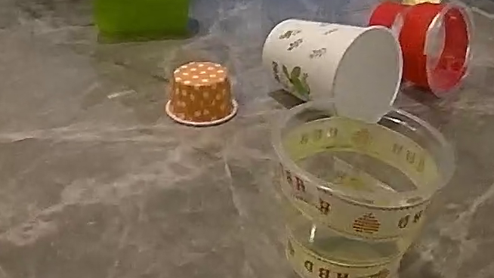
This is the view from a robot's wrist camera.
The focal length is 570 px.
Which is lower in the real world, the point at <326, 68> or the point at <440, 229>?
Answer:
The one that's lower is the point at <440, 229>.
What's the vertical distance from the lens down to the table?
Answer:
The camera is 19.6 cm above the table.
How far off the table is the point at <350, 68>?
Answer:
Measured up from the table, the point at <350, 68> is at 4.9 cm.
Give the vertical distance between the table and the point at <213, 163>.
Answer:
The point at <213, 163> is 0.0 cm above the table.
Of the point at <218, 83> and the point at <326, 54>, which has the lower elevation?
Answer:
The one that's lower is the point at <218, 83>.
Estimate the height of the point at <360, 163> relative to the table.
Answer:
Relative to the table, the height of the point at <360, 163> is 5.0 cm.
